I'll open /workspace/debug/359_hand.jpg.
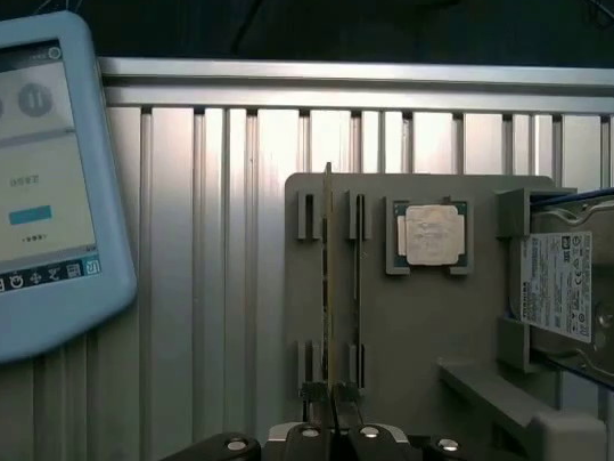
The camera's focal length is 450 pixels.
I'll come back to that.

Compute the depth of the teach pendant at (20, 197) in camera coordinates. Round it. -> 30 cm.
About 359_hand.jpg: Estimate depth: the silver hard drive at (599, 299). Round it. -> 24 cm.
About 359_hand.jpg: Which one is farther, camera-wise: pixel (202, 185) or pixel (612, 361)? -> Pixel (202, 185).
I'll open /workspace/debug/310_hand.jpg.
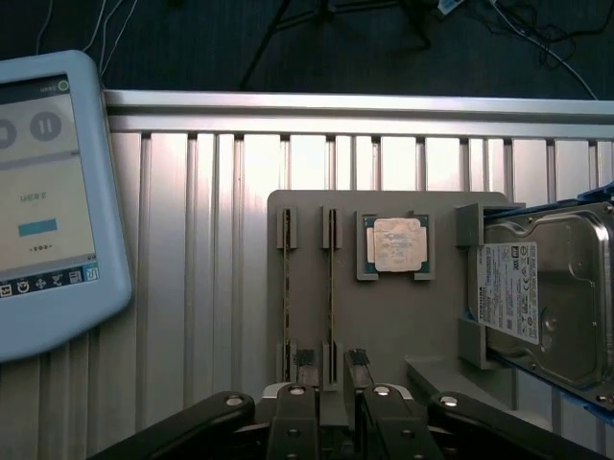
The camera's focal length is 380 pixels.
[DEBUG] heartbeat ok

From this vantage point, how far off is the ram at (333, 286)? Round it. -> 30 cm.
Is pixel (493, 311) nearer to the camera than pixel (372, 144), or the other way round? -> Pixel (493, 311).
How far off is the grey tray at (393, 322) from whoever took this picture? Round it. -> 32 cm.
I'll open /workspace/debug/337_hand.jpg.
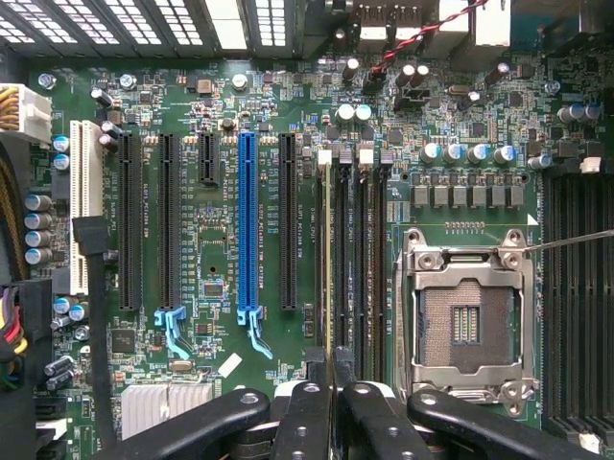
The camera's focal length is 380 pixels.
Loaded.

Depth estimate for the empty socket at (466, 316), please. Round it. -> 20 cm.
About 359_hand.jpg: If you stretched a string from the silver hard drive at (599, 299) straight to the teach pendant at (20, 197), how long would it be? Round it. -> 36 cm.
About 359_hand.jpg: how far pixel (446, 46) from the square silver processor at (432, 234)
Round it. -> 105 cm.
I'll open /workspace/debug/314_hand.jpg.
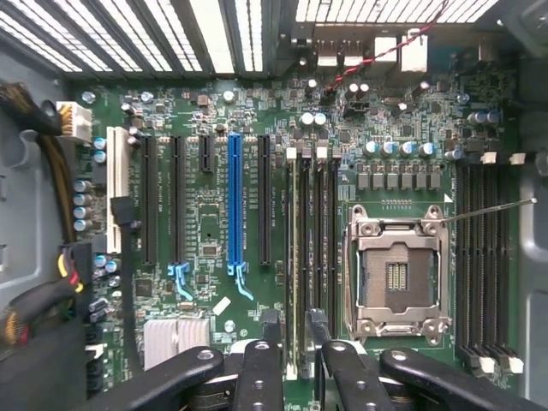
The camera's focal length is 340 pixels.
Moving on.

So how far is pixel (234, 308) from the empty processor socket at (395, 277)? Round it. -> 12 cm.
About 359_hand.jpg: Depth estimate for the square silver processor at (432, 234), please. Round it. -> 32 cm.
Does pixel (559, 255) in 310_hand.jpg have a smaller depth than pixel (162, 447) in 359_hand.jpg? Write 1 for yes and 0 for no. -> 1
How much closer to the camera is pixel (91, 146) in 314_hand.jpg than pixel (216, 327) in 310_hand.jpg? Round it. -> 8 cm.
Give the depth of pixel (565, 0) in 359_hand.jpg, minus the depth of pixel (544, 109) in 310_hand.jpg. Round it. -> 90 cm.
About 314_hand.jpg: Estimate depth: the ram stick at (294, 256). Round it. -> 24 cm.
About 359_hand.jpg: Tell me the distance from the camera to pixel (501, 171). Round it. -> 35 cm.
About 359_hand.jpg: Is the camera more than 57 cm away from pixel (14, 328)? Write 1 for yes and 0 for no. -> 0
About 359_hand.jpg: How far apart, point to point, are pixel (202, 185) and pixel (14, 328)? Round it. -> 16 cm.
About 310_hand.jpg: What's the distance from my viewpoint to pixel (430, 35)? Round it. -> 120 cm.
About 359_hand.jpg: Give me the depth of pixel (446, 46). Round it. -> 121 cm.
